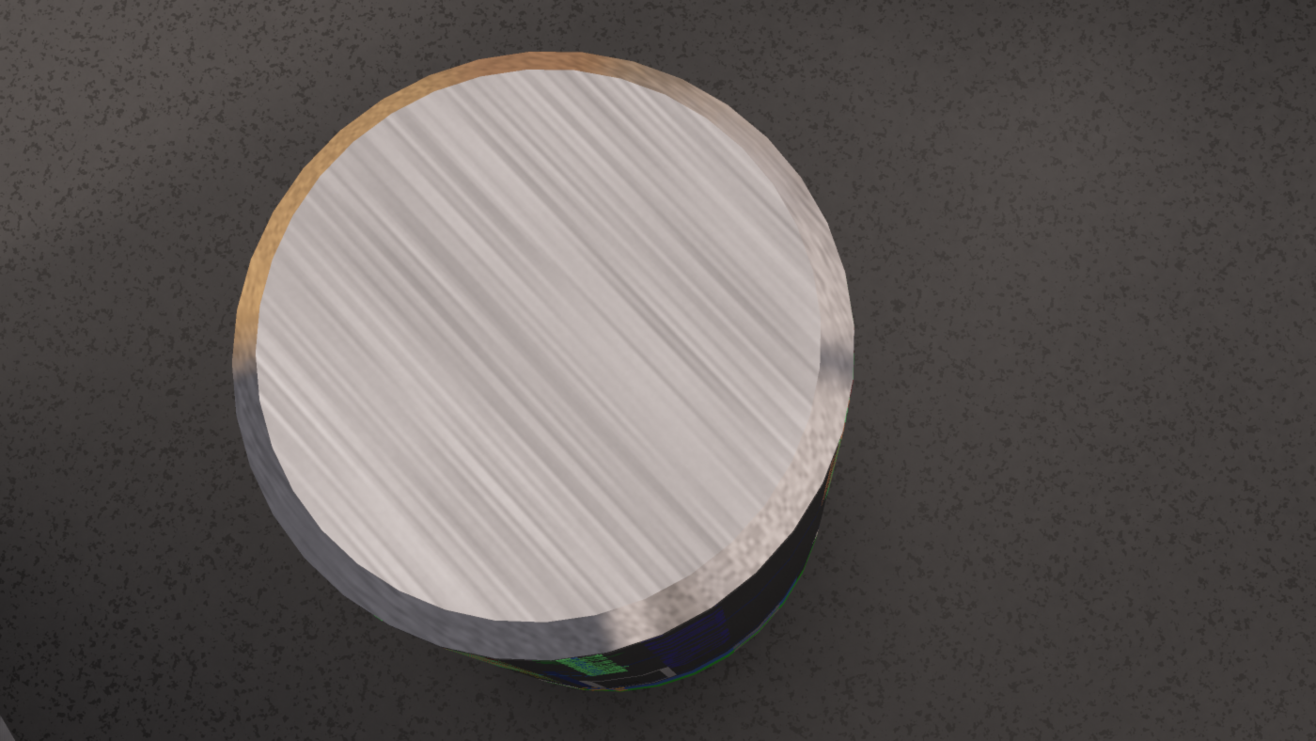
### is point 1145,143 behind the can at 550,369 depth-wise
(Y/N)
Y

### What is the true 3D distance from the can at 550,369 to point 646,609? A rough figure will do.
1 inch

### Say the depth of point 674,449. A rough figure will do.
8 inches

